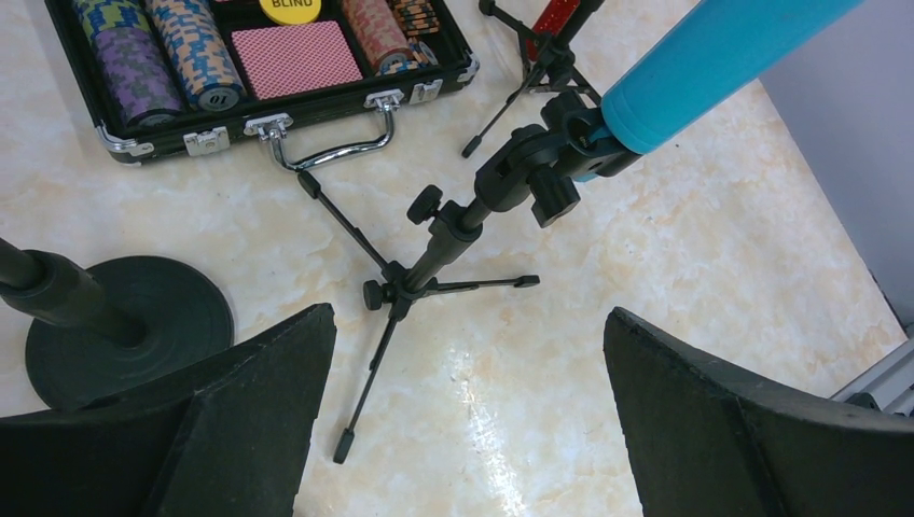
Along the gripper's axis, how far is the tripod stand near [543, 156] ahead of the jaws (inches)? 2.1 in more.
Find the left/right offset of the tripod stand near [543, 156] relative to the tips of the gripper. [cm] I'd say 2.8 cm to the right.
